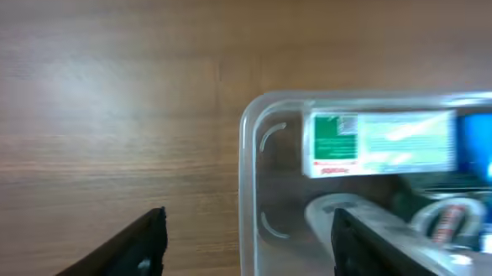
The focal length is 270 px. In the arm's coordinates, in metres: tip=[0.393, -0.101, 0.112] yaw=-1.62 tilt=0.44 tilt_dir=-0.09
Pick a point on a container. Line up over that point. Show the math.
Container: pixel (282, 249)
Going straight down, the gripper lands at: (246, 165)
Offset right in the picture: about 0.030 m
Offset up in the picture: about -0.070 m
Picture right, in the arm's axes = (cos(yaw), sin(yaw)) = (cos(-1.62), sin(-1.62)) = (-0.049, -0.999)
Picture up, in the arm's axes = (-sin(yaw), cos(yaw)) = (0.999, -0.049)
Move = offset right * picture right + offset up * picture up = 0.030 * (-0.049, -0.999) + (-0.070) * (0.999, -0.049) = (-0.071, -0.027) m
Goal = tip + move = (0.393, -0.101) + (-0.071, -0.027) = (0.322, -0.128) m
Distance to move = sqrt((-0.071)^2 + (-0.027)^2) = 0.076 m
Already lined up (within 0.02 m)? 0.076 >= 0.02, so no
